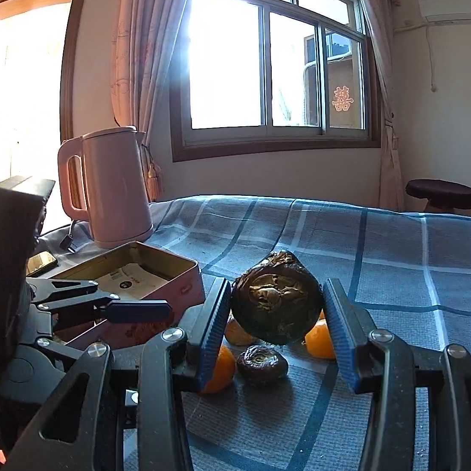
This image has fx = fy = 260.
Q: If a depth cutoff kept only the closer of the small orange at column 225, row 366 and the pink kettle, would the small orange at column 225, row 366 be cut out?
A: no
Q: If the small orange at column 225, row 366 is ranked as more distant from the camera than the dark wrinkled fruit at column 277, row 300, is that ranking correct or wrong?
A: correct
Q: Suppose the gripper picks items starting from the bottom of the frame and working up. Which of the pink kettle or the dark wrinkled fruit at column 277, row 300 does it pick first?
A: the dark wrinkled fruit
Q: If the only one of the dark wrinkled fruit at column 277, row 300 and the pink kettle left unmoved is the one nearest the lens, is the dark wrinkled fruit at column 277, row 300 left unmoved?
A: yes
